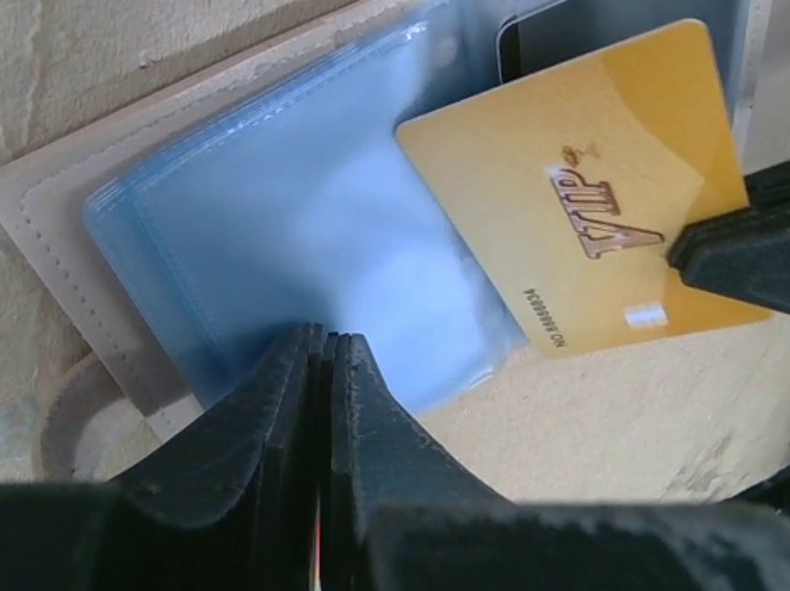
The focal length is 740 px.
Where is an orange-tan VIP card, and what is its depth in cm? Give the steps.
Pixel: (578, 158)
Edge pixels: (460, 233), (738, 166)
Size in pixels = sqrt((738 - 460)^2 + (233 - 166)^2) = 286 px
Physical size ≈ 5.4 cm
Distance from the camera = focal length * physical size / size in pixels = 740 * 5.4 / 286 = 14.0 cm
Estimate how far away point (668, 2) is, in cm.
13.9
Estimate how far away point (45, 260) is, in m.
0.12
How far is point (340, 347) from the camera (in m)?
0.12
